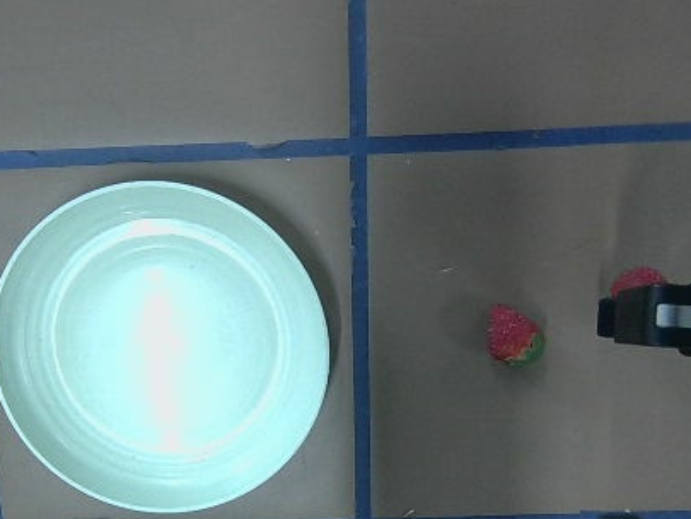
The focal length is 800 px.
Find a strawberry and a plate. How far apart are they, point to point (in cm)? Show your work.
Strawberry: at (516, 342), depth ≈ 45.0 cm
Plate: at (161, 335), depth ≈ 47.6 cm
Offset in the image plane ≈ 20.4 cm
Depth offset = 47.6 - 45.0 = 2.6 cm
Total distance = sqrt(offset in the image plane^2 + depth offset^2) = sqrt(20.4^2 + 2.6^2) = 20.6 cm
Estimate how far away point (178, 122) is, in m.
0.453
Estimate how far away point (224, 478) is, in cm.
48.6
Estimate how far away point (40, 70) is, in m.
0.449
